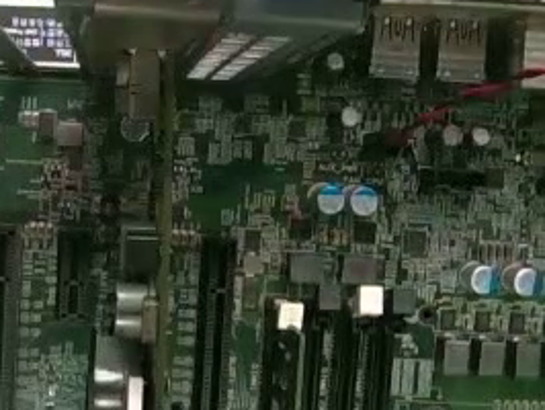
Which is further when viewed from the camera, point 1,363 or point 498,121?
point 498,121

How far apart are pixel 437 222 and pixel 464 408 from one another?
55 mm

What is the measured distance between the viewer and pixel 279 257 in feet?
0.78

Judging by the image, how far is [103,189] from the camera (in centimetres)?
22.7

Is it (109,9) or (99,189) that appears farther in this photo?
(99,189)

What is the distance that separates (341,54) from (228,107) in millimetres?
34

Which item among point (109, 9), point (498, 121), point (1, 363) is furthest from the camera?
point (498, 121)

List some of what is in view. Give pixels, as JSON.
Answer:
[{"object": "gpu", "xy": [138, 318]}]

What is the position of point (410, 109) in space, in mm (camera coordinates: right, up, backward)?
(38, 27, -241)

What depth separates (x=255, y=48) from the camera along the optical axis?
157mm

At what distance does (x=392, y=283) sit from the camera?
0.24 meters

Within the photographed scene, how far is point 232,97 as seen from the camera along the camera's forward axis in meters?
0.23

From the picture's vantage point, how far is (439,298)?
247mm

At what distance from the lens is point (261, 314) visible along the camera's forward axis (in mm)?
237

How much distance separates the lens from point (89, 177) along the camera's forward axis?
226mm

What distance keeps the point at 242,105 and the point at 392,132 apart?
0.04 meters

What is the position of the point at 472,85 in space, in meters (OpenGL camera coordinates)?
(0.053, 0.033, -0.234)

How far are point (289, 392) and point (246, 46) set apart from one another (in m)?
0.12
